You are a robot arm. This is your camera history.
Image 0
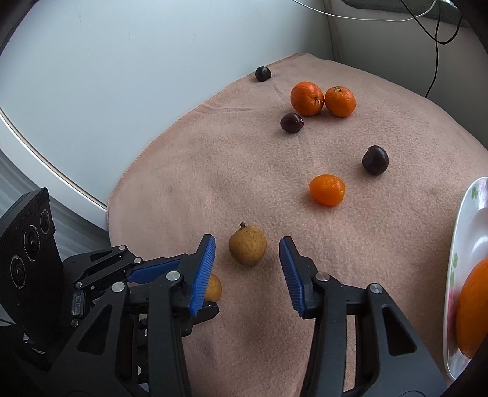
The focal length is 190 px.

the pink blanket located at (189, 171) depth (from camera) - 8.2 in
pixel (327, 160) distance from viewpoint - 6.3 in
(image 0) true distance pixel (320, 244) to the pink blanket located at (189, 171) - 6.2 in
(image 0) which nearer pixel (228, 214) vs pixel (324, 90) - Pixel (228, 214)
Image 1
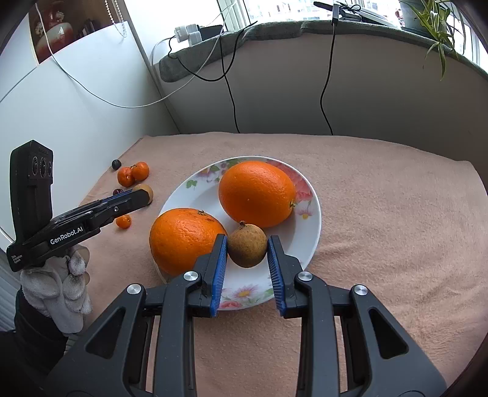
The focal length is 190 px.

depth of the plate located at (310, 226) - 6.1 in
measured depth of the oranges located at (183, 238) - 5.3 in
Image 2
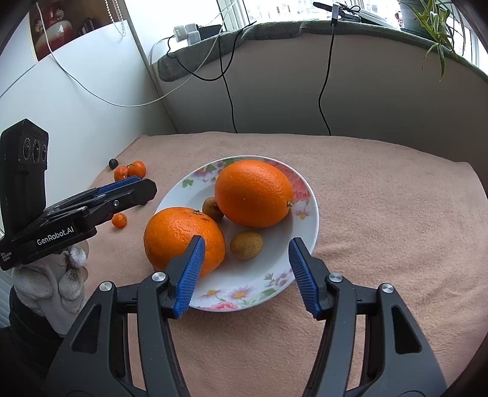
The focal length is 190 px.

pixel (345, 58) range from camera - 9.9 in
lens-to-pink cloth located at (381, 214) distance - 6.5 in
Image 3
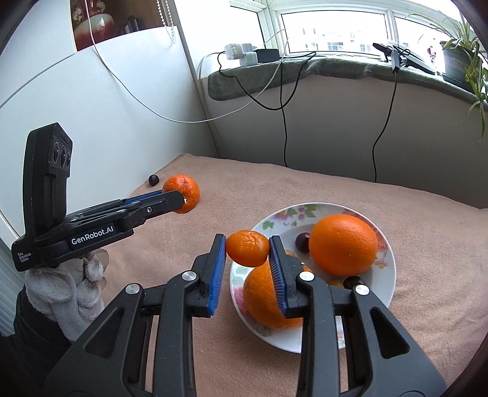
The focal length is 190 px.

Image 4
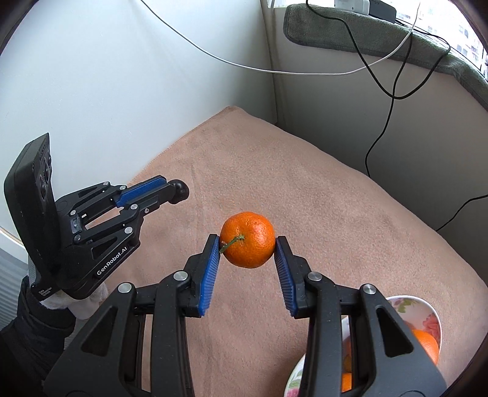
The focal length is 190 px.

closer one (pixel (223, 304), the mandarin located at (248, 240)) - The mandarin located at (248, 240)
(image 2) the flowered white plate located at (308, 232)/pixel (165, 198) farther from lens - Pixel (165, 198)
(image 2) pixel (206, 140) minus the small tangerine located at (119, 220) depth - 3.9 in
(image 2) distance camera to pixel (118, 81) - 14.7 in
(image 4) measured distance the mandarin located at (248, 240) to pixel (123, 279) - 8.6 in
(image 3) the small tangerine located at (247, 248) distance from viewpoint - 4.1 in
